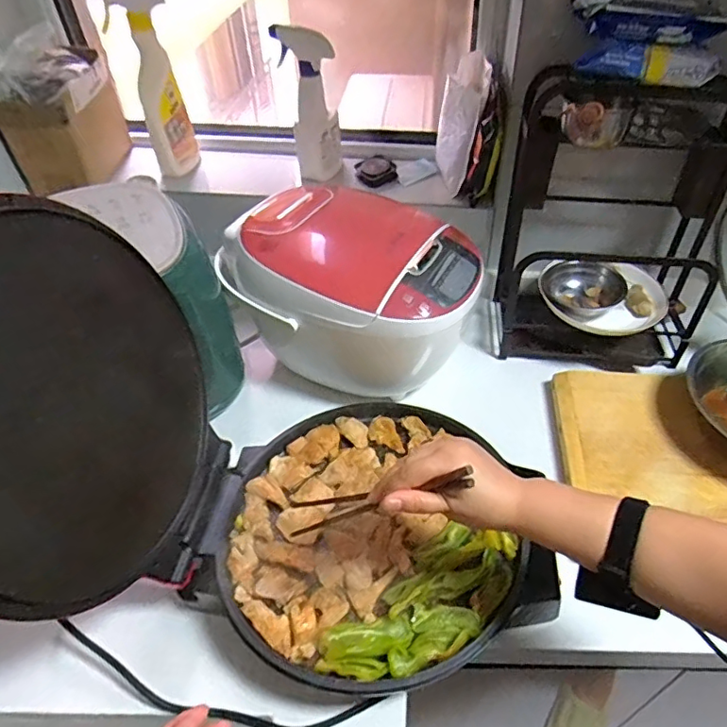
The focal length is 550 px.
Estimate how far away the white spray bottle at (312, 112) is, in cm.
87.5
